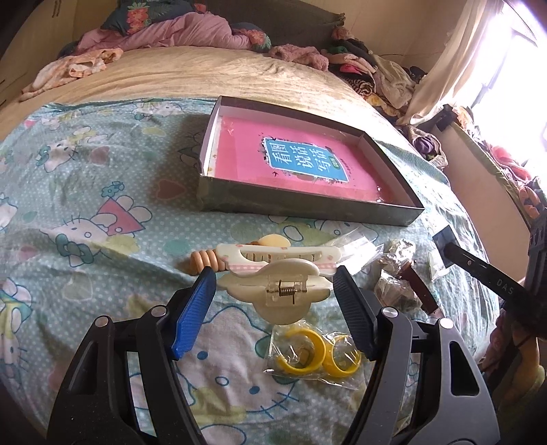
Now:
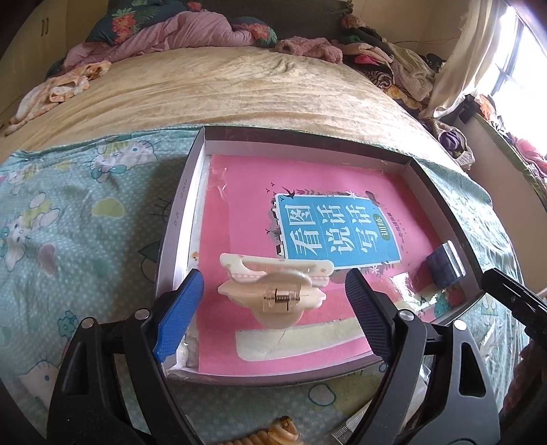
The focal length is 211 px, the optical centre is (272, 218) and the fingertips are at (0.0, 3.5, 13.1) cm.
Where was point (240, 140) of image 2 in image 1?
[243, 107]
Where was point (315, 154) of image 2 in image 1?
[292, 121]
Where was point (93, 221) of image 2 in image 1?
[144, 135]
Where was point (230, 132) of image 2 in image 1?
[237, 102]
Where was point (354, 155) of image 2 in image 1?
[318, 125]
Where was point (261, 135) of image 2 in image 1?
[257, 106]
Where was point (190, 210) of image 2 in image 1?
[212, 137]
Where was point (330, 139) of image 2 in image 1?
[301, 112]
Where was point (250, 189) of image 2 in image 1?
[247, 133]
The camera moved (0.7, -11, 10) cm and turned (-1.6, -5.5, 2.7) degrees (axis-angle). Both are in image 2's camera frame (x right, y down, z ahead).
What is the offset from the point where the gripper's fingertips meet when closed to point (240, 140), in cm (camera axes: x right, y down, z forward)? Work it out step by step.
Same point in image 1: (243, 107)
Lens distortion: too large to triangulate
Estimated depth ≈ 22.5 cm
Right of the camera ≈ -3.6 cm
Down from the camera ≈ -8.8 cm
From the fingertips = (right, down, depth) - fingertips = (-3.6, -8.8, 22.5) - (0.0, 3.5, 13.1) = (-3.6, -12.3, 9.4) cm
Between the fingers? no
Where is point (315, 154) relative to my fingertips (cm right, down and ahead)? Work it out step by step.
Same point in image 1: (292, 121)
Lens distortion: too large to triangulate
Estimated depth ≈ 24.7 cm
Right of the camera ≈ 5.2 cm
Down from the camera ≈ -7.8 cm
From the fingertips = (right, down, depth) - fingertips = (5.2, -7.8, 24.7) - (0.0, 3.5, 13.1) = (5.2, -11.3, 11.6) cm
Between the fingers? no
